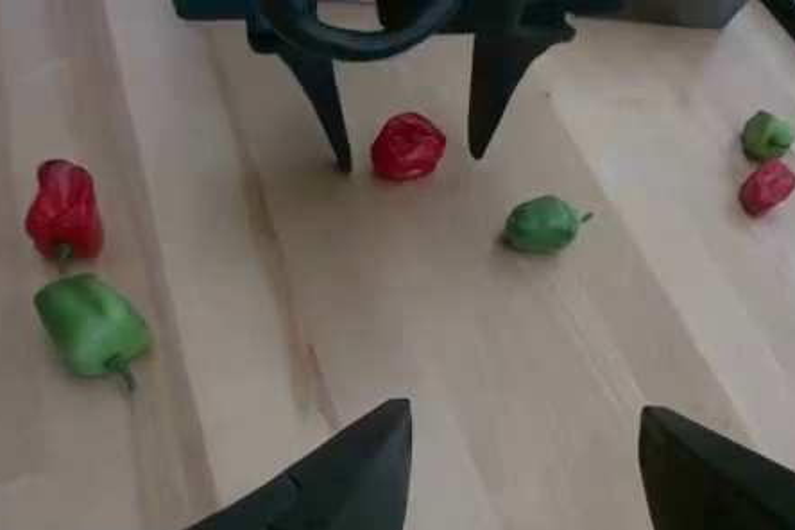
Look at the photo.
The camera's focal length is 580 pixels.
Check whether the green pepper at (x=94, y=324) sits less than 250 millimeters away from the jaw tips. yes
